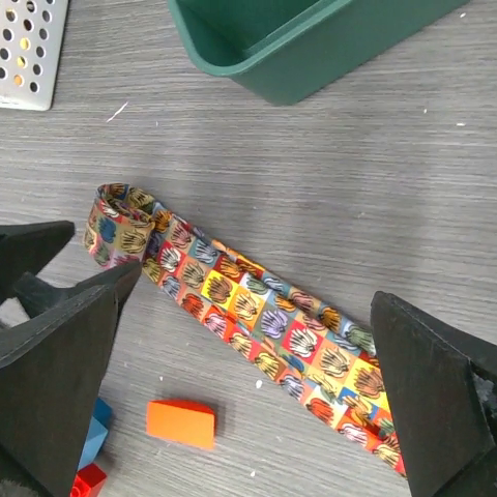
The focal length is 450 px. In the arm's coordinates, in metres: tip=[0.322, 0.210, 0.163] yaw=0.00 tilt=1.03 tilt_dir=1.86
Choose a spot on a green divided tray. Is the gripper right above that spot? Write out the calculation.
Green divided tray: pixel (284, 46)
Spot straight below the gripper: (344, 294)
Offset right in the image ~ -0.007 m
Offset up in the image ~ 0.122 m
Image right, in the arm's axes = (cos(yaw), sin(yaw)) = (cos(0.00), sin(0.00)) = (1.000, 0.000)
Image up, in the arm's axes = (-sin(yaw), cos(yaw)) = (0.000, 1.000)
Move = offset right * image right + offset up * image up = -0.007 * (1.000, 0.000) + 0.122 * (0.000, 1.000) = (-0.007, 0.122) m
Goal = tip + move = (0.322, 0.210) + (-0.007, 0.122) = (0.315, 0.332) m
Length of the move = sqrt((-0.007)**2 + 0.122**2) = 0.122 m
Lined up (within 0.02 m)? 0.122 >= 0.02, so no
